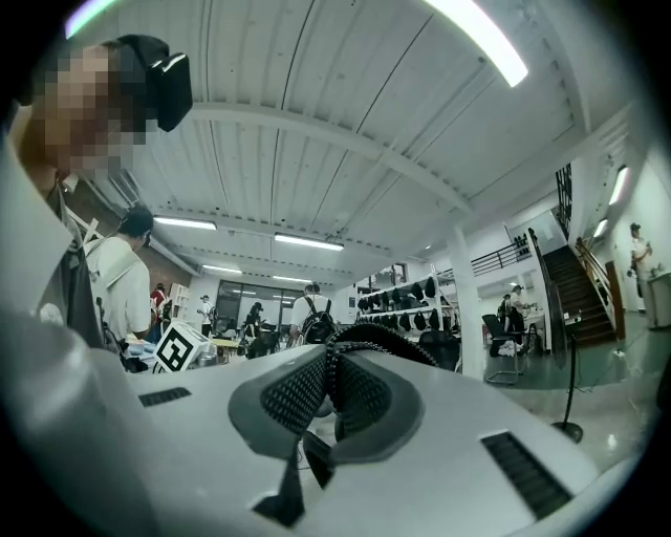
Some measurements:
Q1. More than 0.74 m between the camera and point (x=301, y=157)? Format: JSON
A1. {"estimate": true}

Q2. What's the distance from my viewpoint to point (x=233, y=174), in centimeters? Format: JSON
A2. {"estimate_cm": 171.6}

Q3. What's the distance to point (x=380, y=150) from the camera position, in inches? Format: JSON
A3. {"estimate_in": 52.1}

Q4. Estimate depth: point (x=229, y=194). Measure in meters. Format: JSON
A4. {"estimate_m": 2.044}

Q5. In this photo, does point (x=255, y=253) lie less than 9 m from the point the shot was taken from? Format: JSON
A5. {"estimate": true}

